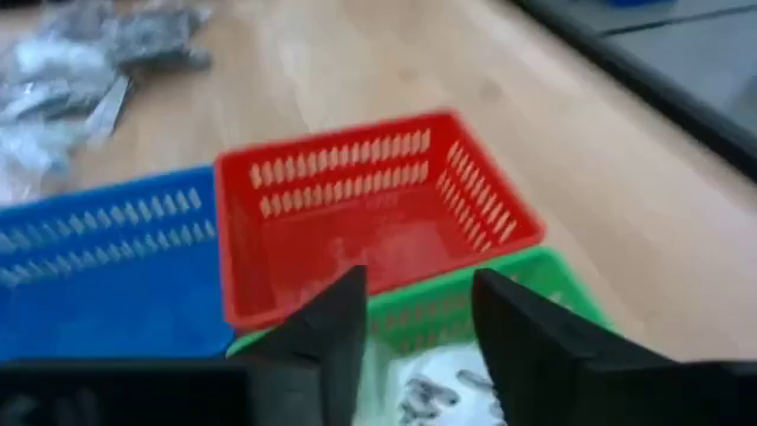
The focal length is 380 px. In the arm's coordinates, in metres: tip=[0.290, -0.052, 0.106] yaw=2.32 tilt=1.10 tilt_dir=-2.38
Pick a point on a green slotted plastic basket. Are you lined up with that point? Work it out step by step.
Green slotted plastic basket: at (419, 315)
Spot straight below the gripper: (409, 401)
Error right in the image ≈ 0.005 m
Error up in the image ≈ 0.026 m
Image right, in the arm's axes = (cos(yaw), sin(yaw)) = (cos(2.32), sin(2.32)) = (-0.681, 0.732)
Image up, in the arm's axes = (-sin(yaw), cos(yaw)) = (-0.732, -0.681)
Move = error right × image right + error up × image up = 0.005 × (-0.681, 0.732) + 0.026 × (-0.732, -0.681) = (-0.022, -0.014) m
Goal = tip + move = (0.290, -0.052) + (-0.022, -0.014) = (0.268, -0.066) m
Distance to move = √((-0.022)² + (-0.014)²) = 0.026 m
Lined up (within 0.02 m)? 0.026 ≥ 0.02, so no
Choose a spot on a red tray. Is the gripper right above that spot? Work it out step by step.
Red tray: at (385, 195)
Spot straight below the gripper: (409, 401)
Error right in the image ≈ -0.011 m
Error up in the image ≈ 0.135 m
Image right, in the arm's axes = (cos(yaw), sin(yaw)) = (cos(2.32), sin(2.32)) = (-0.681, 0.732)
Image up, in the arm's axes = (-sin(yaw), cos(yaw)) = (-0.732, -0.681)
Move = error right × image right + error up × image up = -0.011 × (-0.681, 0.732) + 0.135 × (-0.732, -0.681) = (-0.091, -0.100) m
Goal = tip + move = (0.290, -0.052) + (-0.091, -0.100) = (0.199, -0.152) m
Distance to move = √((-0.091)² + (-0.100)²) = 0.135 m
Lined up (within 0.02 m)? 0.135 ≥ 0.02, so no
